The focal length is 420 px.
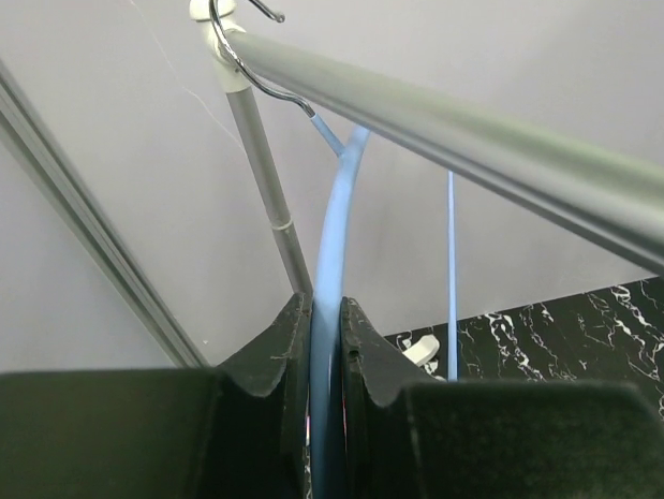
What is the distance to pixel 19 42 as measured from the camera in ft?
1.296

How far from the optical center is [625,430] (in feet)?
0.103

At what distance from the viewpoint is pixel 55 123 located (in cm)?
44.6

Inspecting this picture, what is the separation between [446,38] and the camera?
0.436 metres

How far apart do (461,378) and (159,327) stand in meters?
0.473

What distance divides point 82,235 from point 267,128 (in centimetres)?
25.8

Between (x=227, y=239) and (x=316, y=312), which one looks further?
(x=227, y=239)

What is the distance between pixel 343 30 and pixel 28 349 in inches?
17.23

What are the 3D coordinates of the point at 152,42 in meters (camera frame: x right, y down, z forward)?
(-0.175, -0.202, 0.407)

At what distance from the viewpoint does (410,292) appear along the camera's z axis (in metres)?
0.684

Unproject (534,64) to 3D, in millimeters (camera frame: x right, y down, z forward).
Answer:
(227, -207, 464)

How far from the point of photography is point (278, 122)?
0.473 meters

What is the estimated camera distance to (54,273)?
45.0 centimetres

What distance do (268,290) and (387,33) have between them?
38.9 cm

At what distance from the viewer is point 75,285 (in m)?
0.480

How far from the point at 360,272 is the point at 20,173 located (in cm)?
43.9

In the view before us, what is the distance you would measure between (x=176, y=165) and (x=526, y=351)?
0.588 metres

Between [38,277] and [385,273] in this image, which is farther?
[385,273]

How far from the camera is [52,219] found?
461 millimetres

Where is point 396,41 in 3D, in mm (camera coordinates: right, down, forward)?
(66, -215, 431)

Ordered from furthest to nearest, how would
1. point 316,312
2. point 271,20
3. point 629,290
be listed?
point 629,290 > point 271,20 > point 316,312

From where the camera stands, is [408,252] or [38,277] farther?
[408,252]

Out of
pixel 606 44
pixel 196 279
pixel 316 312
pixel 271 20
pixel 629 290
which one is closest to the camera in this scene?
pixel 316 312
